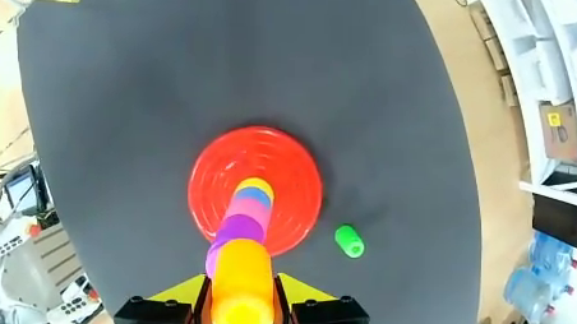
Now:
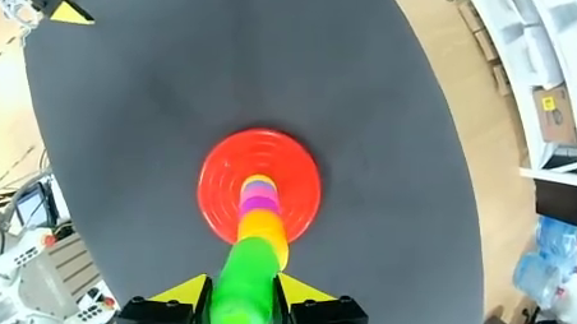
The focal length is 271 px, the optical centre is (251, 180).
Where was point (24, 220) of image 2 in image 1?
[14, 203]
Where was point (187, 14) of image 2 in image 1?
out of view
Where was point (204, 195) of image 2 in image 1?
[195, 195]
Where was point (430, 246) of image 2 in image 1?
[430, 259]
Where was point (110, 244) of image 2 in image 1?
[95, 239]
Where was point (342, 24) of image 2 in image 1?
[355, 19]
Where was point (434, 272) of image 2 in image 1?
[431, 285]
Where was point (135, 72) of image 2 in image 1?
[128, 57]
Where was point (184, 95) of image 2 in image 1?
[178, 84]
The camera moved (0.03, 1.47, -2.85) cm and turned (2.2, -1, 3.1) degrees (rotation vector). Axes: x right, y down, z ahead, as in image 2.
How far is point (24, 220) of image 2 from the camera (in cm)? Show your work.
Match in image 1: (14, 203)
Lens distortion: too large to triangulate
Estimated depth ≈ 84.2 cm
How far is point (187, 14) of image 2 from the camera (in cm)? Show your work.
Match in image 1: out of view, so can't triangulate
Estimated depth ≈ 35.2 cm
